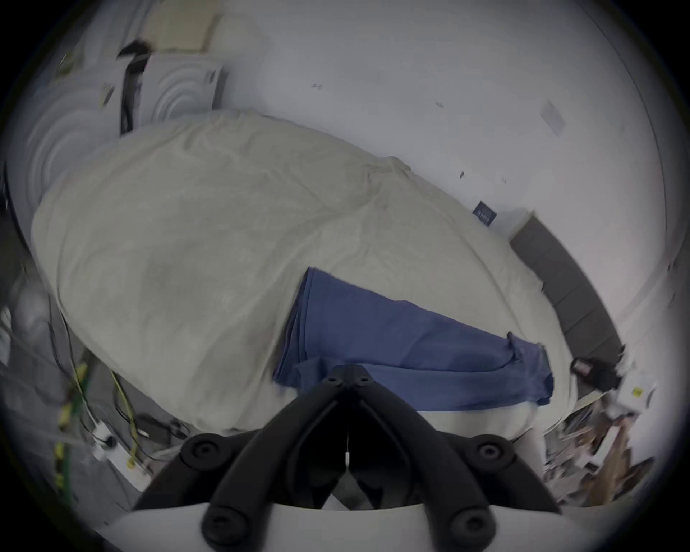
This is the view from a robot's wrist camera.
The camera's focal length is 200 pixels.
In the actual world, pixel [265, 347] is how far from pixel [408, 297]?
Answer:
~9.0 inches
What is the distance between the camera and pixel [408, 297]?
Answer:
~12.6 inches
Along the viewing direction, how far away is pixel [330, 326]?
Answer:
~8.8 inches
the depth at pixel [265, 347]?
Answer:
~7.3 inches
